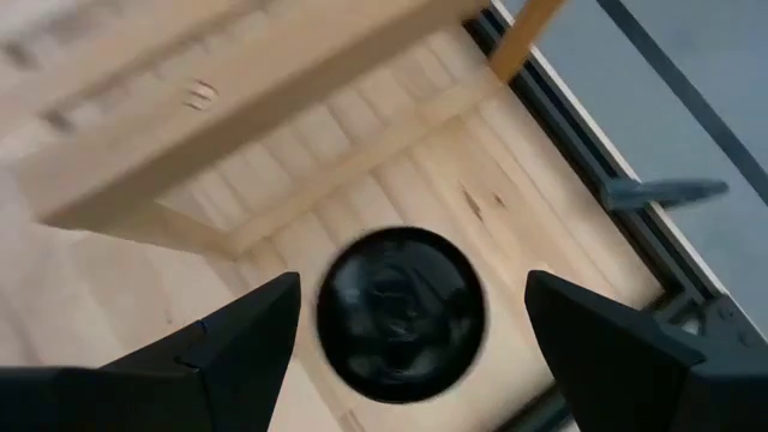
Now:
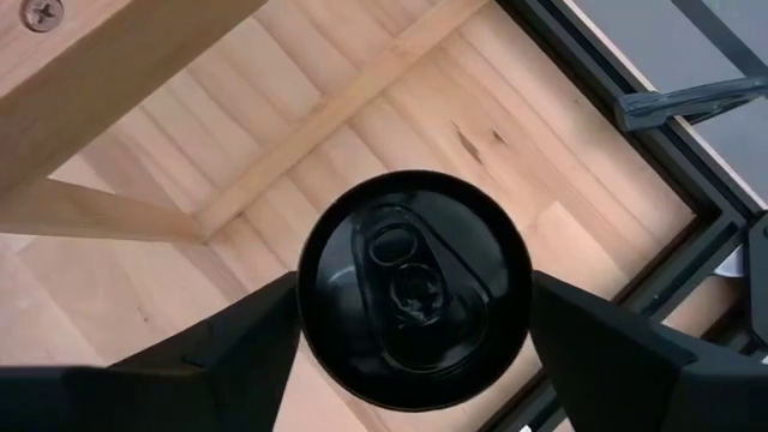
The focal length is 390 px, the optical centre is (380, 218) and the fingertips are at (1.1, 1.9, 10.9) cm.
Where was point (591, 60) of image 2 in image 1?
[584, 147]
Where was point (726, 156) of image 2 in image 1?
[693, 241]
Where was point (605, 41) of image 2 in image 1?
[597, 132]
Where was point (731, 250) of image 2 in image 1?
[687, 320]
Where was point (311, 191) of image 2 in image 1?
[331, 226]
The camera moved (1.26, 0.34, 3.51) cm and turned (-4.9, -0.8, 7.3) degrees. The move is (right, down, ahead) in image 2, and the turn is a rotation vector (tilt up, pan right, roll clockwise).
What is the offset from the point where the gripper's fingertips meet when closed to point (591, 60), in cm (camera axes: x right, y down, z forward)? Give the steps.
In image 1: (584, 147)
Lens distortion: small
With the camera's turn undone = (584, 147) rotated by (4.9, 0.8, -7.3) degrees = (582, 85)
Shift in y = 85 − 60 = 25 px
Pixels from centre = 85 − 218 = -133 px
Depth = (focal length × move down − pixels from centre × move ahead) ÷ shift = (390 × 0.34 − (-133) × 3.51) ÷ 25 = (132.6 − (-466.83)) ÷ 25 = 599.43 ÷ 25 = 24.0 cm
Right of the camera ≈ 13.1 cm
Down from the camera ≈ -9.9 cm
Offset = (right, down, depth) − fingertips = (13.1, -9.9, 24.0) − (1.1, 1.9, 10.9) = (12.0, -11.8, 13.1) cm
Is that point where the fingertips would close? no
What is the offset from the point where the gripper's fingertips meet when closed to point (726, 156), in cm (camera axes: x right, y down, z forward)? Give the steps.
In image 1: (693, 241)
Lens distortion: small
With the camera's turn undone = (693, 241) rotated by (4.9, 0.8, -7.3) degrees = (701, 167)
Shift in x = 701 − 726 = -25 px
Pixels from centre = 701 − 380 = 321 px
Depth = (focal length × move right − pixels from centre × move ahead) ÷ shift = (390 × 1.26 − 321 × 3.51) ÷ (-25) = (491.4 − 1126.71) ÷ (-25) = -635.31 ÷ (-25) = 25.4 cm
Right of the camera ≈ 22.8 cm
Down from the camera ≈ -4.1 cm
Offset = (right, down, depth) − fingertips = (22.8, -4.1, 25.4) − (1.1, 1.9, 10.9) = (21.7, -6.0, 14.5) cm
Is that point where the fingertips would close? no
